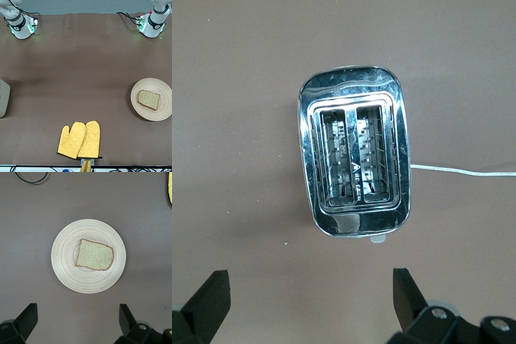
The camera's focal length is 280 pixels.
From the lens, the toaster seen at (x=354, y=158) is about 40.7 centimetres away.
The camera's distance to point (x=259, y=58) comes out to 55.1 centimetres.
The range from the camera to point (x=267, y=222) is 60.2 centimetres.
Seen from the camera, point (x=246, y=134) lies at a depth of 57.3 centimetres.
Between point (x=484, y=21) and point (x=177, y=280), the one closer to the camera is point (x=484, y=21).
